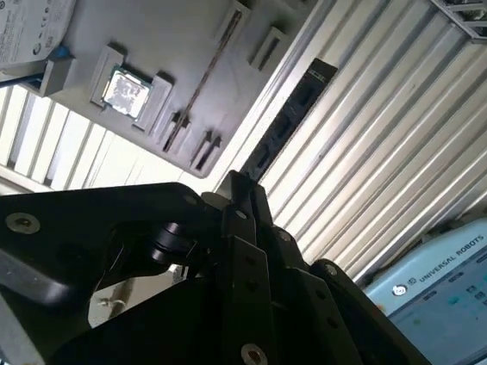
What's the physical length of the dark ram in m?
~0.056 m.

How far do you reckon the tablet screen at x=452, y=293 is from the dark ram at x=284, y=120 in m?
~0.339 m.

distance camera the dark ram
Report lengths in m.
~0.148 m.

